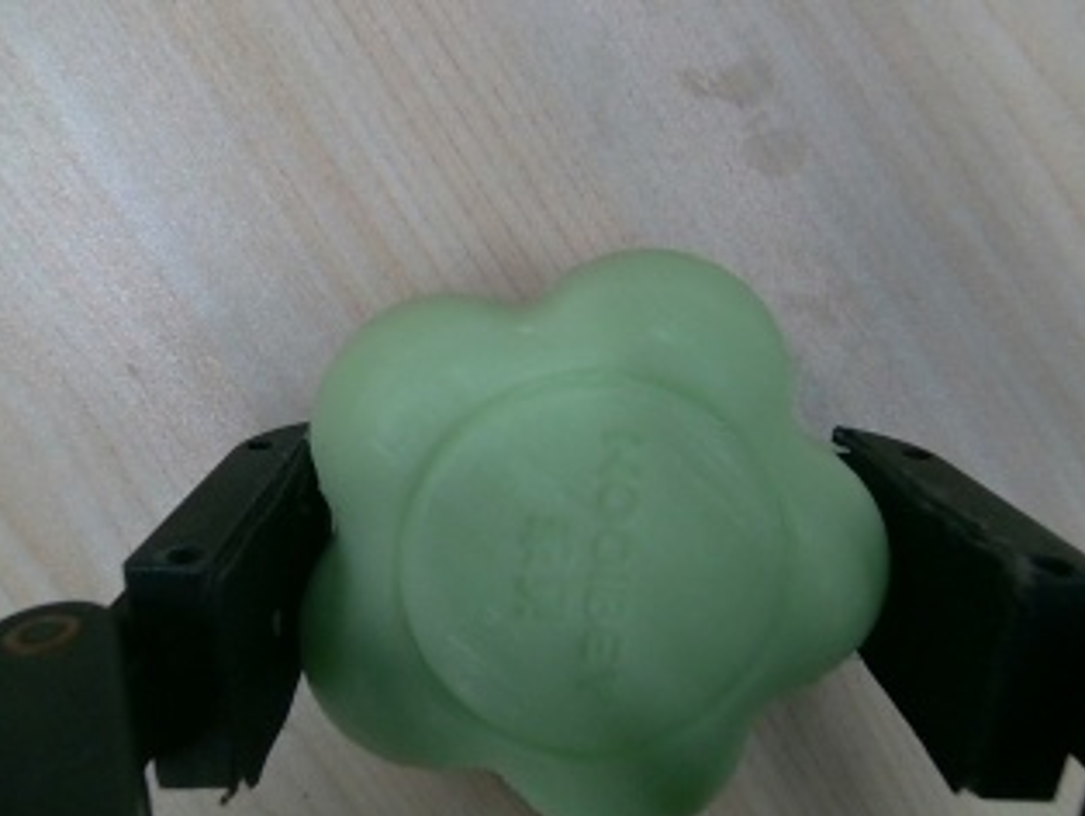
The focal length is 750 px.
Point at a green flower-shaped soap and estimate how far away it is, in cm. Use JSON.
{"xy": [606, 561], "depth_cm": 6.4}
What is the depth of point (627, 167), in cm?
10.3
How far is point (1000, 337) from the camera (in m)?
0.107
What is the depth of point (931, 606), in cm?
7.4
